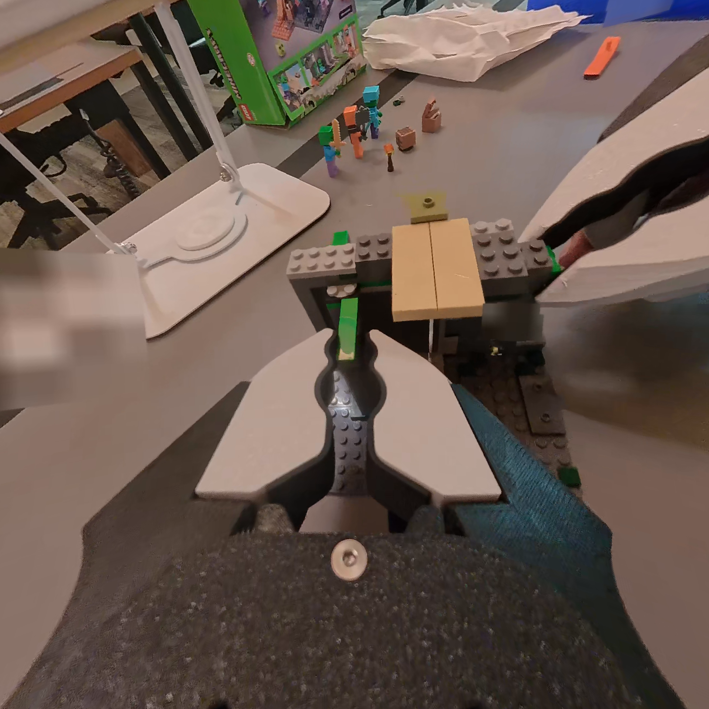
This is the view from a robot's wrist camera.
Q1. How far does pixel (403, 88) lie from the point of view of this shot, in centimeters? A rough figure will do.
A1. The camera is 41 cm from pixel (403, 88).

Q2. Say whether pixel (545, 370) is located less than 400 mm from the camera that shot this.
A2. Yes.

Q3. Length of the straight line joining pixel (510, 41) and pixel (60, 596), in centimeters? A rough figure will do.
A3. roughly 64 cm

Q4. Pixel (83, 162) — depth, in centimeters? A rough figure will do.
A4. Close to 240 cm.

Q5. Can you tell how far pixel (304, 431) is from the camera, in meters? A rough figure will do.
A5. 0.08 m from the camera.

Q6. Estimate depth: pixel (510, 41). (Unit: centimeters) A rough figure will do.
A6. That's 35 cm.

